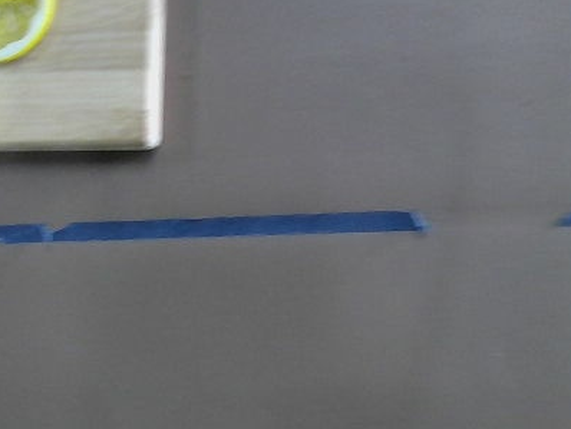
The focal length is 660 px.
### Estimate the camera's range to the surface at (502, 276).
Approximately 12.5 inches

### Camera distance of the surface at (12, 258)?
Approximately 13.3 inches

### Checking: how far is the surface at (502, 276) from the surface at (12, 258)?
Approximately 9.6 inches

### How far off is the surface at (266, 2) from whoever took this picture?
Approximately 12.9 inches

